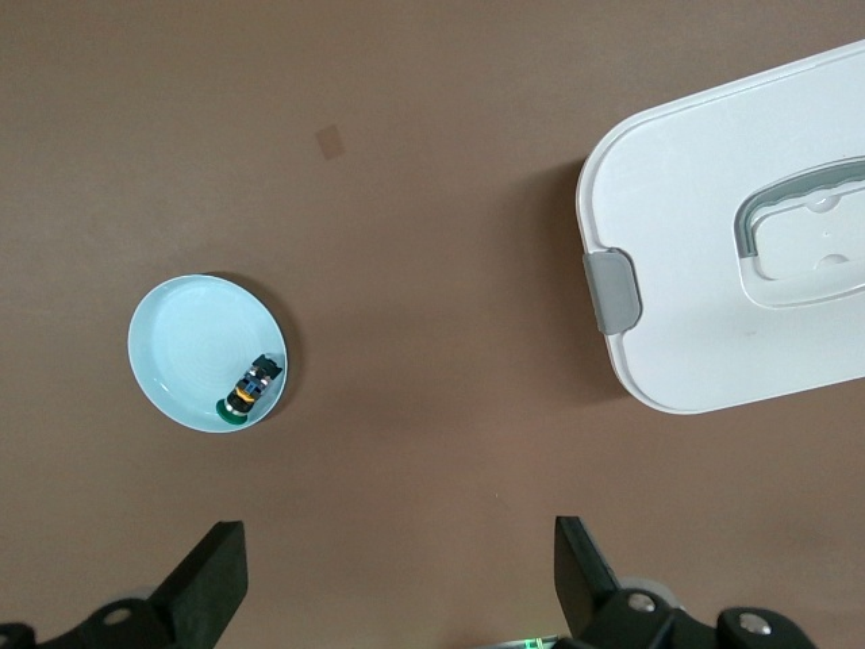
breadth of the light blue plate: 18.5 cm.
